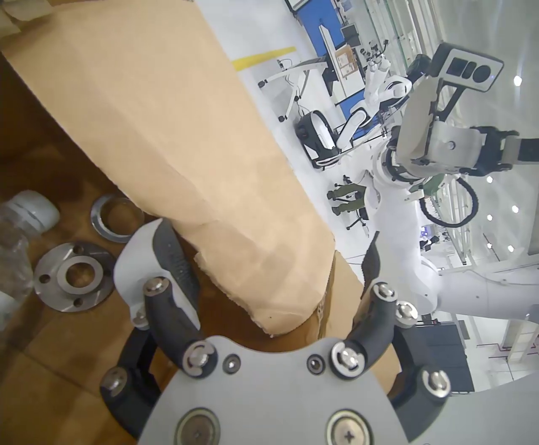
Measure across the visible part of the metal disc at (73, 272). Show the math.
Real size: about 5.6 cm
Edges: (71, 311), (76, 242)
Apparent size = sqrt((76 - 71)^2 + (311 - 242)^2) = 69 px
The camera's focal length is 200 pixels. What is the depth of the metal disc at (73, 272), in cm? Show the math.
Distance = focal length * real size / apparent size = 200 * 5.6 / 69 = 16.2 cm
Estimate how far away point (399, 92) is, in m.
1.941
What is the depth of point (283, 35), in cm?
341.8
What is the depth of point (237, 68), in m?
1.871
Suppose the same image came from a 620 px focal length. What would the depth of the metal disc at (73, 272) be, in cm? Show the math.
Distance = focal length * real size / apparent size = 620 * 5.6 / 69 = 50.3 cm
